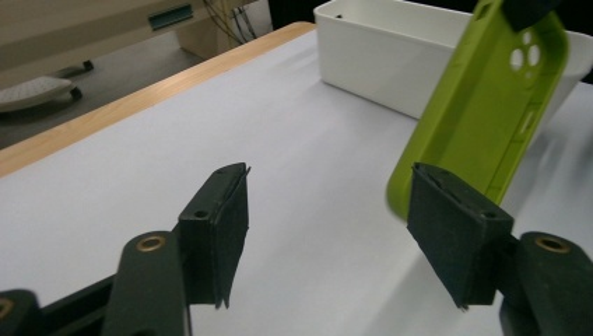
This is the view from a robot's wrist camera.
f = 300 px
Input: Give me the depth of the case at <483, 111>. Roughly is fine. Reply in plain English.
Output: Along the camera's viewing axis, the case at <483, 111> is 181 millimetres out.
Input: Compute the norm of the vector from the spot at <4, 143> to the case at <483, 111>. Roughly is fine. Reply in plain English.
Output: The distance from the spot at <4, 143> to the case at <483, 111> is 1863 millimetres.
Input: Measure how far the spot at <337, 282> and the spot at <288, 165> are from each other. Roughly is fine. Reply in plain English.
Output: The actual distance between the spot at <337, 282> and the spot at <288, 165> is close to 130 millimetres.
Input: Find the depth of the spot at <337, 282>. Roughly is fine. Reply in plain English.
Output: The spot at <337, 282> appears at a camera distance of 225 millimetres.
